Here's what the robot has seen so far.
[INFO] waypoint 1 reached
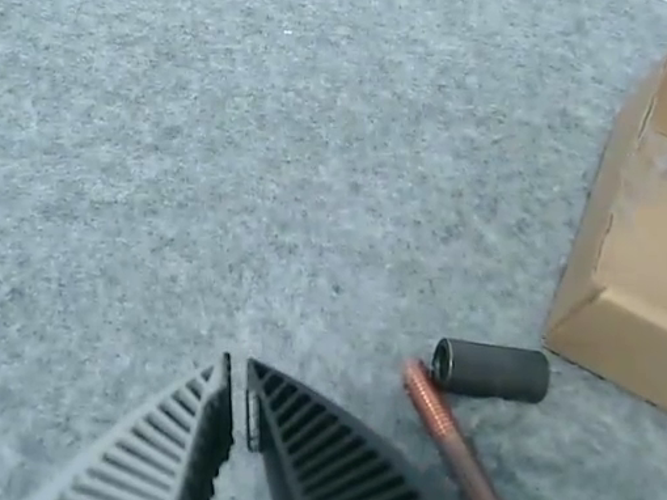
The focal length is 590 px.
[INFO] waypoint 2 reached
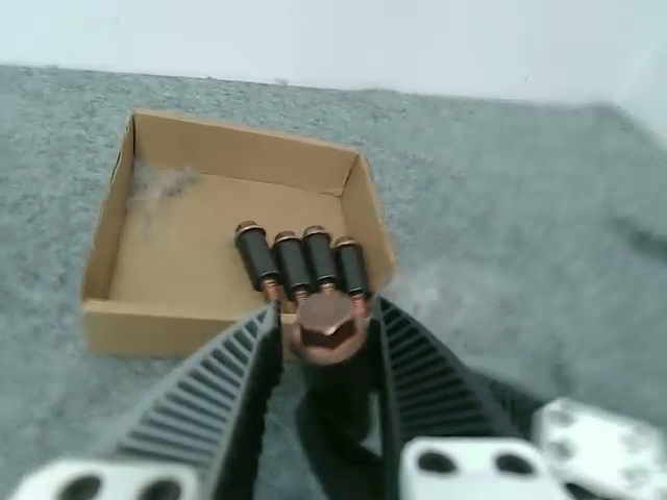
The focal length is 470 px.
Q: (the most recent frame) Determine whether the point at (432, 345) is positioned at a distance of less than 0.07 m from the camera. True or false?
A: False.
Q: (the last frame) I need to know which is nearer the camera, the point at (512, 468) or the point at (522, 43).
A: It looks like the point at (512, 468) is nearer.
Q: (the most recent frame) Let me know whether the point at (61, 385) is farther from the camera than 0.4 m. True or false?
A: False.
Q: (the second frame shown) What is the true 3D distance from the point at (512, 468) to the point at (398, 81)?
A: I get 0.529 m.
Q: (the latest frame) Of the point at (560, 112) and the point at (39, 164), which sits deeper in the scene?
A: That would be the point at (560, 112).
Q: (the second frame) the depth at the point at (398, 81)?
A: Somewhere near 0.548 m.
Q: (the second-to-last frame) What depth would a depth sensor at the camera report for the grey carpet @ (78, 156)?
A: Estimated at 0.232 m.
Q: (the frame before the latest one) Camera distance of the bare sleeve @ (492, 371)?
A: It's 0.193 m away.
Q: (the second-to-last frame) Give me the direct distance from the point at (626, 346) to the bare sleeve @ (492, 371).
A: Roughly 0.045 m.
